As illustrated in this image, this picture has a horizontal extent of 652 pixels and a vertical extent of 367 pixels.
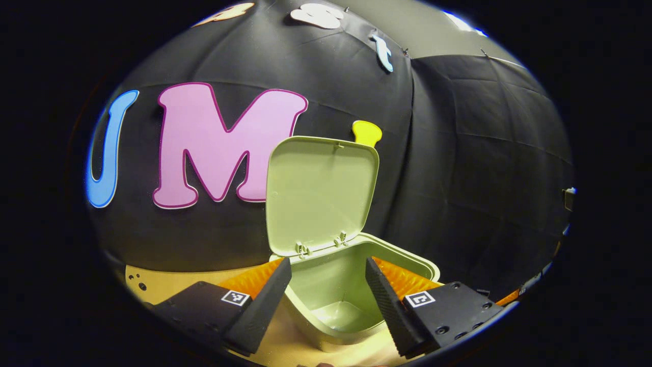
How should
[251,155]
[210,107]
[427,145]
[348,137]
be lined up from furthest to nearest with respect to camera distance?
[427,145] → [348,137] → [251,155] → [210,107]

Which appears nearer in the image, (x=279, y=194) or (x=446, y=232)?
(x=279, y=194)

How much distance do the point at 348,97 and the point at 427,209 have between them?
62.7cm

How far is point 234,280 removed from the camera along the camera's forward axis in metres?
0.088

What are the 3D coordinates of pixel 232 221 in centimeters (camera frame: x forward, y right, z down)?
(34.1, -22.4, 9.2)

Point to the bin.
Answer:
(346, 300)

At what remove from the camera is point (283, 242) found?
20.5cm

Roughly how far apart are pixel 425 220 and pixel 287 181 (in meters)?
0.716

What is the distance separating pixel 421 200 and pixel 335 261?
581mm

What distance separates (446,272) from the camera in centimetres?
51.6

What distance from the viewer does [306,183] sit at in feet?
0.648

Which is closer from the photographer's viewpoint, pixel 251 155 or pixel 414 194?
pixel 251 155

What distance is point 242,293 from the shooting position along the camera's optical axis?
65 millimetres

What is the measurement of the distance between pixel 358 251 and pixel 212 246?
1.175ft

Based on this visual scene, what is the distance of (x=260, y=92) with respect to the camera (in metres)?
0.285

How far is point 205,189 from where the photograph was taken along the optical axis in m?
0.273

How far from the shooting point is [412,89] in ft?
2.124

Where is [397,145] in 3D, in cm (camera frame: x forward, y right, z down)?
(67.4, 33.4, -22.6)
